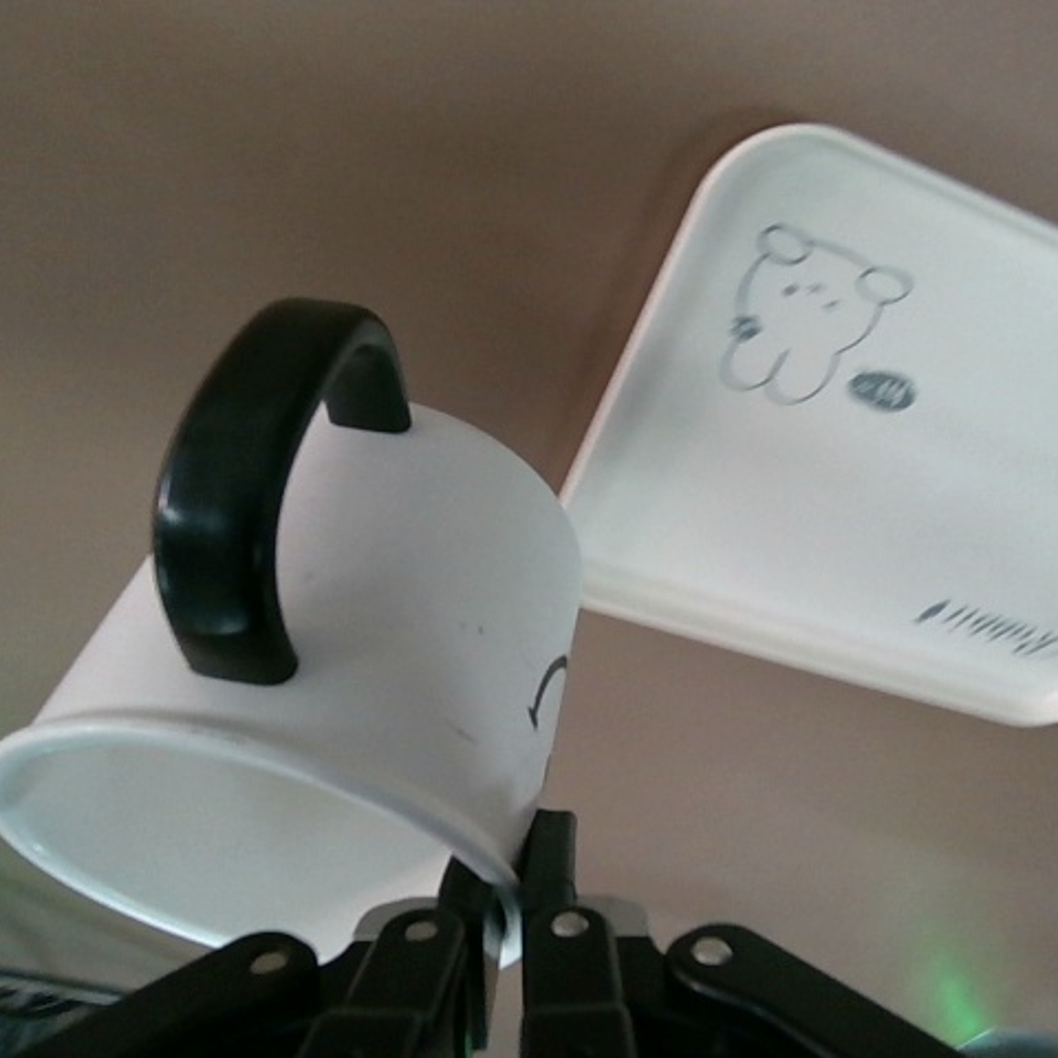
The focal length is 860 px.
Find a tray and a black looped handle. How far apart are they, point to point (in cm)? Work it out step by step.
Tray: pixel (922, 446), depth ≈ 35.2 cm
Black looped handle: pixel (305, 353), depth ≈ 11.2 cm
Gap across the image ≈ 18.0 cm
Depth gap = 35.2 − 11.2 = 24.0 cm
Distance = √(gap across the image² + depth gap²) = √(18.0² + 24.0²) = 30.0 cm
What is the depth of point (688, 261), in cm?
30.4
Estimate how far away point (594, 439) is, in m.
0.345
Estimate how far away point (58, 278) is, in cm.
30.7
